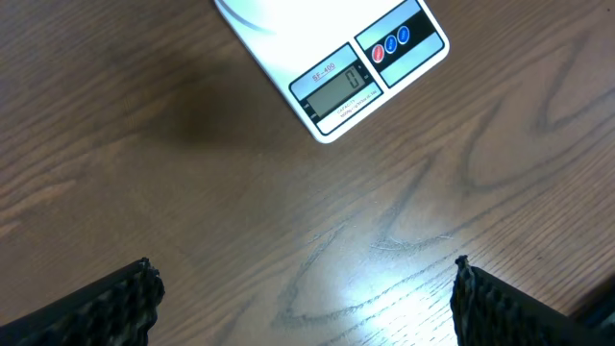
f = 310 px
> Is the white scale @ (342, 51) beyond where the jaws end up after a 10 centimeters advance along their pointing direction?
yes
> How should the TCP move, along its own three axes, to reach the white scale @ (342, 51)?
right: 2.8 centimeters / up: 4.8 centimeters / forward: 22.2 centimeters
